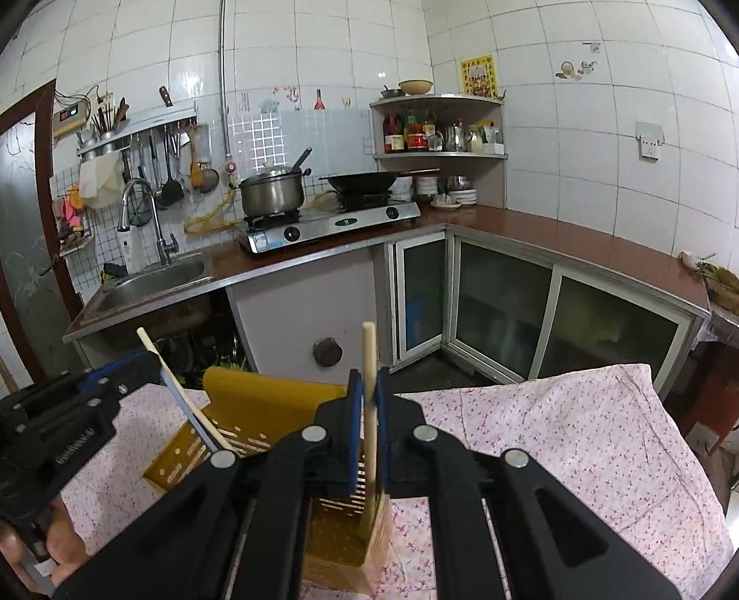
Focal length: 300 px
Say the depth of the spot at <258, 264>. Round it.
88 cm
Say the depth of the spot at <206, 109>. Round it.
99 cm
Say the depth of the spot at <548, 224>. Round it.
116 cm
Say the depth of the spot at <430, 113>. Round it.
144 cm
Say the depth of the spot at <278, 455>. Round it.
7 cm
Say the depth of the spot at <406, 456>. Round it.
7 cm
